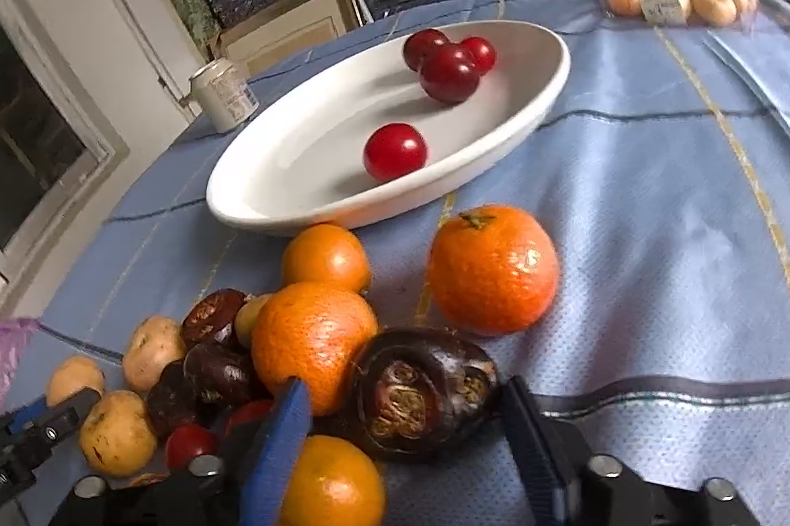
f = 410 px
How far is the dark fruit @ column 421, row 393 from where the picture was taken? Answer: 0.112 meters.
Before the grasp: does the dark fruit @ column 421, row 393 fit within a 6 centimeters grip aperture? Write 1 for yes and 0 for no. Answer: 1
